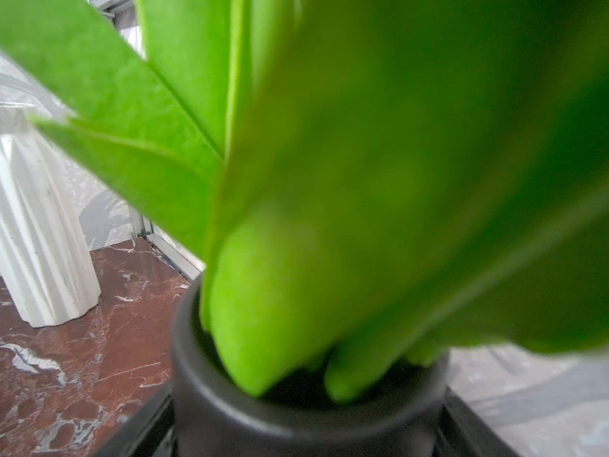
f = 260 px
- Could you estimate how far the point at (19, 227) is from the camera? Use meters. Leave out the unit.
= 0.269
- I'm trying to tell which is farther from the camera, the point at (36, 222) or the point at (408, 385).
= point at (36, 222)
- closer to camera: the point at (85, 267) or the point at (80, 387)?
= point at (80, 387)
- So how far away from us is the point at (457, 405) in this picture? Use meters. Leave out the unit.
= 0.071
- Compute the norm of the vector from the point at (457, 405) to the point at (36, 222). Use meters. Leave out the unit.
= 0.398
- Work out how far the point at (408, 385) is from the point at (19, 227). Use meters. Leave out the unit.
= 0.394
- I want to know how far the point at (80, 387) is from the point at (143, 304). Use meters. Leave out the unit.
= 0.119
